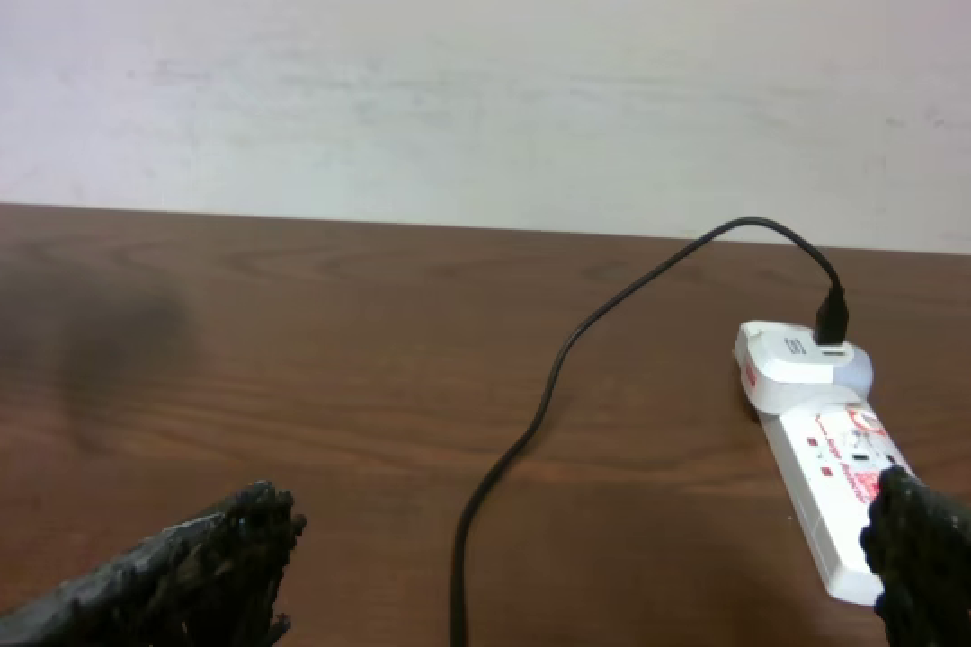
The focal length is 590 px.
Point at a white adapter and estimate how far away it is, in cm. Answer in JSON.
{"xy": [808, 380], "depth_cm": 33.2}
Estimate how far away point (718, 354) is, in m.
0.432
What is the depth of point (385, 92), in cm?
55.8
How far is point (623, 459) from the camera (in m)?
0.338
